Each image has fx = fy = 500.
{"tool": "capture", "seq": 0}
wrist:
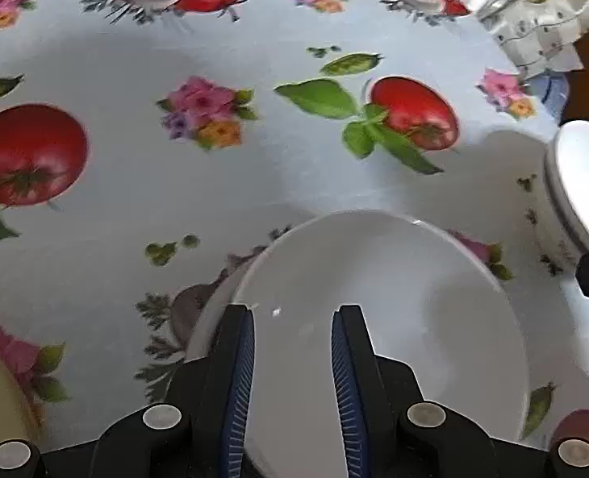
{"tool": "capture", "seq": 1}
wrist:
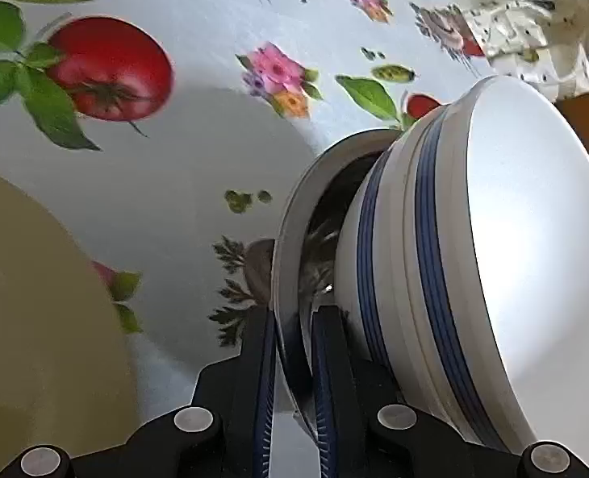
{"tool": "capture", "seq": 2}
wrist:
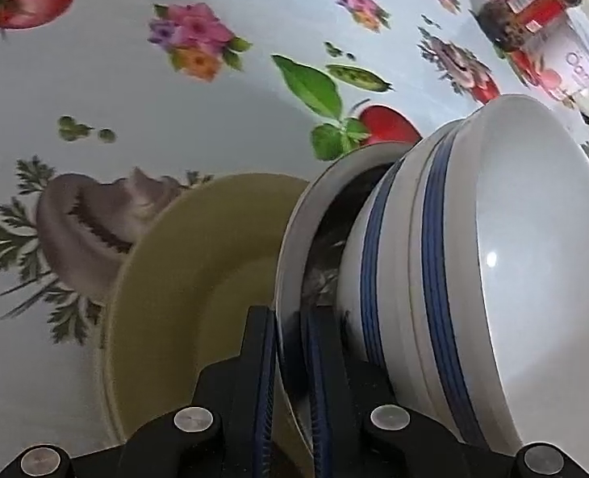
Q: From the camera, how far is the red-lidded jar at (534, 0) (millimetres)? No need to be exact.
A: 446 mm.
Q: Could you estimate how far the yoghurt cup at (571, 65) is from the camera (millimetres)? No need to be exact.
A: 506 mm.
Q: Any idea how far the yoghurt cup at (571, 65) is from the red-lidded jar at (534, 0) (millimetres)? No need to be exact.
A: 108 mm.
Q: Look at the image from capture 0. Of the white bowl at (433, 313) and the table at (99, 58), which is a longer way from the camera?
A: The table.
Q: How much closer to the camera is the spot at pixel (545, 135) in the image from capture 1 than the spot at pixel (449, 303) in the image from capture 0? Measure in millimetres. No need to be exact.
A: 42 mm.
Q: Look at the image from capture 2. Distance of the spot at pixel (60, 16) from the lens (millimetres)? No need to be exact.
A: 203 mm.
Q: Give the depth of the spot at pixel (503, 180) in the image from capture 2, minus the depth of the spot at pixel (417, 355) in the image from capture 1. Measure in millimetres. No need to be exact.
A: 58 mm.
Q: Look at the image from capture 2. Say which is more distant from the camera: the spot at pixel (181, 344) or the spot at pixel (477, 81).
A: The spot at pixel (477, 81).
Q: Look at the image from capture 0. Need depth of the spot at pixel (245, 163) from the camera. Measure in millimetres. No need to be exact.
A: 265 mm.
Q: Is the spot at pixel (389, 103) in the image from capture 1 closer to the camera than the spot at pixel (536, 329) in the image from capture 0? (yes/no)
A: No.
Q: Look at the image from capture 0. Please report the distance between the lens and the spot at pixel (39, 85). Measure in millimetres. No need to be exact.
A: 252 mm.
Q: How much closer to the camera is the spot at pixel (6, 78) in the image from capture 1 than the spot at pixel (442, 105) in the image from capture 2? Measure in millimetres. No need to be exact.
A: 177 mm.
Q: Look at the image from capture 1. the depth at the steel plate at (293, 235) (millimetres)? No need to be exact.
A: 132 mm.
